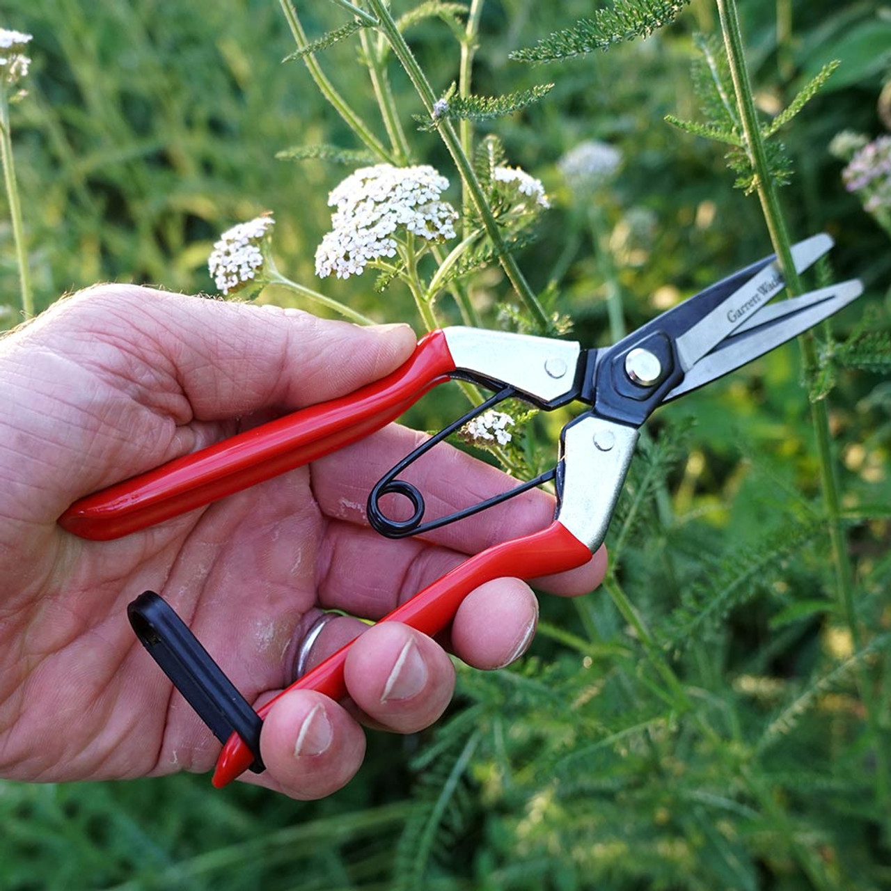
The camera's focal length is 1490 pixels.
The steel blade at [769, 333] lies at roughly 32.7 cm from the camera.
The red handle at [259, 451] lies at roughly 32.1 cm from the camera.
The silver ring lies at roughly 35.7 cm from the camera.
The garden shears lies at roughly 32.3 cm from the camera.
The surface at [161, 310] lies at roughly 33.2 cm from the camera.
